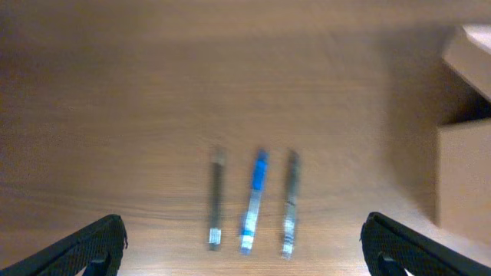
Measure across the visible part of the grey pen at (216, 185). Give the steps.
Physical size ~ 14.1 cm
Endpoints: (214, 250), (218, 148)
Size in the image = sqrt((218 - 214)**2 + (250 - 148)**2) = 102 px
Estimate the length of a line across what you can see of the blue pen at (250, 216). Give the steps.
Physical size ~ 14.6 cm
Endpoints: (243, 254), (264, 150)
Size in the image = sqrt((264 - 243)**2 + (254 - 150)**2) = 106 px
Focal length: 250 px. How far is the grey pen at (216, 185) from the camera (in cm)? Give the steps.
Depth = focal length * physical size / size in the image = 250 * 14.1 / 102 = 34.6 cm
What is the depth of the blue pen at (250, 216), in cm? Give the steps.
Depth = focal length * physical size / size in the image = 250 * 14.6 / 106 = 34.4 cm
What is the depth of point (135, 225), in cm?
35.3
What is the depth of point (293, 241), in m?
0.339
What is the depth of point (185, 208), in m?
0.352
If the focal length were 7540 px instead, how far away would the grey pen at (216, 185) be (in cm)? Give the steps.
Depth = focal length * physical size / size in the image = 7540 * 14.1 / 102 = 1042.3 cm
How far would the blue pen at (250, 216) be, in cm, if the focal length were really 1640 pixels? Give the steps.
Depth = focal length * physical size / size in the image = 1640 * 14.6 / 106 = 225.9 cm
